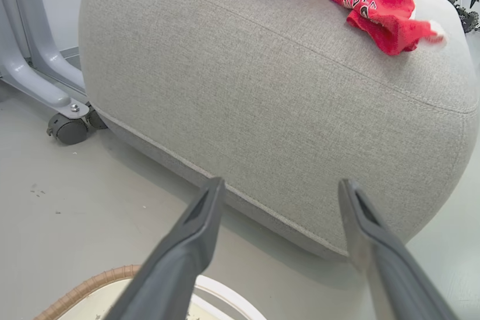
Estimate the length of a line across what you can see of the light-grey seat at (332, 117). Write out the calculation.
Actual size ≈ 53.4 cm
Edges: (89, 99), (477, 129)
Size in the image = √((477 − 89)² + (129 − 99)²) = 389 px
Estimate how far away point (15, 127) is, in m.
0.533
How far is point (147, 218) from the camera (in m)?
0.474
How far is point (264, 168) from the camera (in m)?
0.358
